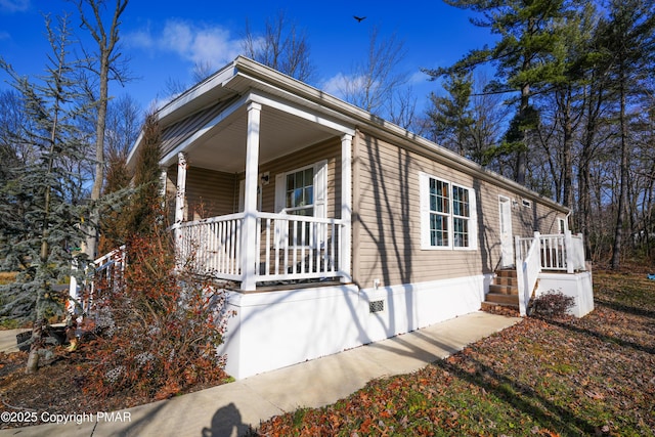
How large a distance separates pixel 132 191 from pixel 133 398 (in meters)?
2.57

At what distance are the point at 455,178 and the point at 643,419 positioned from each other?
18.4 feet

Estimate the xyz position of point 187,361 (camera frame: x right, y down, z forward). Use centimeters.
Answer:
(-158, 162, 360)

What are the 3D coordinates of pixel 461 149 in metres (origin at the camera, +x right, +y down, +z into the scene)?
(8.59, -4.41, 20.50)

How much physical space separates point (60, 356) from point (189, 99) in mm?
4104

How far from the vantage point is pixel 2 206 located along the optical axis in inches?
139

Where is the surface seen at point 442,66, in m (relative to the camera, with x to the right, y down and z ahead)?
(5.00, -6.63, 13.85)

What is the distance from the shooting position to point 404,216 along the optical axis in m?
6.15

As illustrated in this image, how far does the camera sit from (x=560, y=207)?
46.7ft

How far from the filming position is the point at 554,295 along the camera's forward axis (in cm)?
716

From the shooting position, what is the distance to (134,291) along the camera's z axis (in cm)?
381

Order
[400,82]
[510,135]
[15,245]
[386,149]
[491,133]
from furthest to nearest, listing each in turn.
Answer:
[491,133]
[400,82]
[510,135]
[386,149]
[15,245]

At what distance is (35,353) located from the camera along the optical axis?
371 cm

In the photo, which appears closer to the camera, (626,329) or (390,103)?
(626,329)

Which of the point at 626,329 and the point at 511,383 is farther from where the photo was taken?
the point at 626,329

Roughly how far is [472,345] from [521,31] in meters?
13.5

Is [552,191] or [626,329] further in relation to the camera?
[552,191]

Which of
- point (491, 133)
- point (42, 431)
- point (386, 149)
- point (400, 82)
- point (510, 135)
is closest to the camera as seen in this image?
point (42, 431)

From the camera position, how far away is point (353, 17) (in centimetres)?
775

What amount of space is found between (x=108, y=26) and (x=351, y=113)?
11041mm

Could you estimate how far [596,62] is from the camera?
1233 centimetres

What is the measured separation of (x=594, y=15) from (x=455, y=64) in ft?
21.3

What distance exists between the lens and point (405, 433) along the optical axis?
2.62 meters
